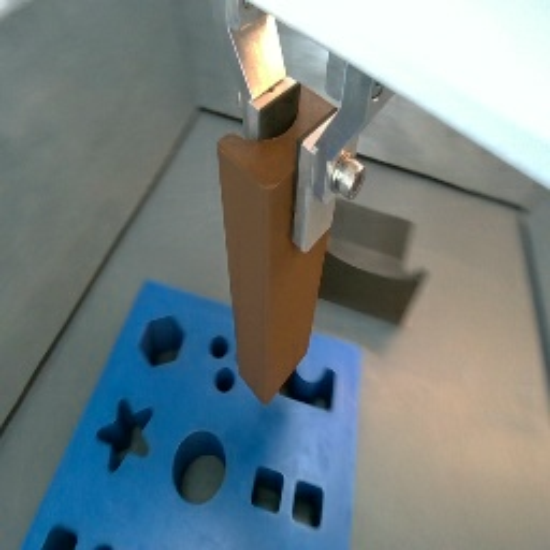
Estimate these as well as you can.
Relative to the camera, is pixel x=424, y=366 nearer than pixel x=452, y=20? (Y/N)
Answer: N.
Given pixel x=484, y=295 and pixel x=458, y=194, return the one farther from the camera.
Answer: Pixel x=458, y=194.
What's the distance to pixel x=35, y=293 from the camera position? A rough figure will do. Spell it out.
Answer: Thirty-four centimetres.
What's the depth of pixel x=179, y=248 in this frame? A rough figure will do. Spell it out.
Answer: Forty-four centimetres.
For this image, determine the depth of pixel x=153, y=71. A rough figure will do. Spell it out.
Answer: Forty-seven centimetres.
